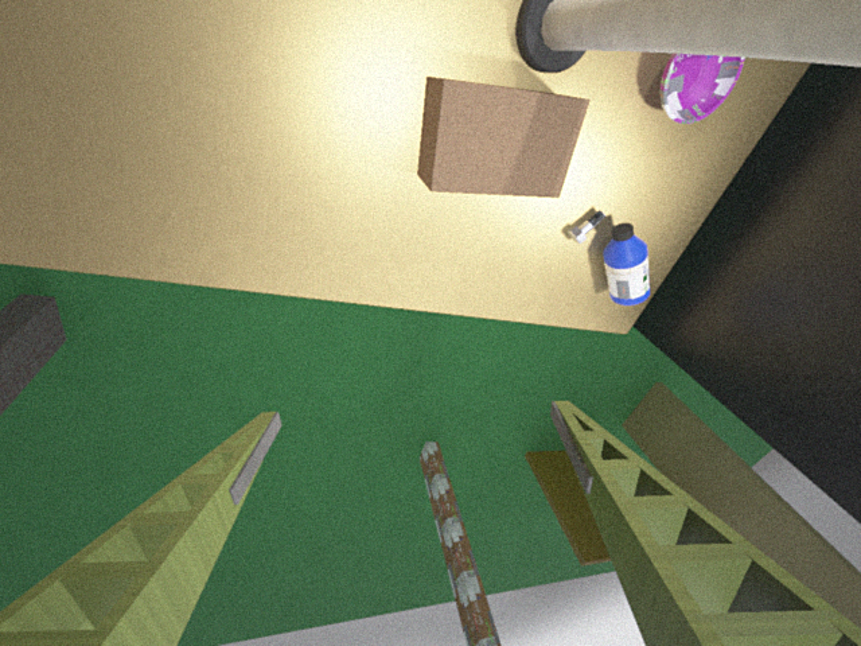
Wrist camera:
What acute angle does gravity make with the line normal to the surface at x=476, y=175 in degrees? 0°
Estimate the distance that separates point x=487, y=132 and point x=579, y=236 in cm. 24.4 cm
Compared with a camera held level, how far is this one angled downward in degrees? 52°
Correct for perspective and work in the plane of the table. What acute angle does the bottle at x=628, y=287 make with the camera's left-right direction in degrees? 65°
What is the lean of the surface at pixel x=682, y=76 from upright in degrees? 90°
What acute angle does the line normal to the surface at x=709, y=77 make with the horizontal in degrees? 50°
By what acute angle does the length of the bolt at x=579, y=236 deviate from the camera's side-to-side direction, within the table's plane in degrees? 41°
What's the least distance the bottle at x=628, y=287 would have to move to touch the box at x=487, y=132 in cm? 15.2 cm
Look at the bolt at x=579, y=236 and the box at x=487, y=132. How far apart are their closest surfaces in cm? 10.1 cm
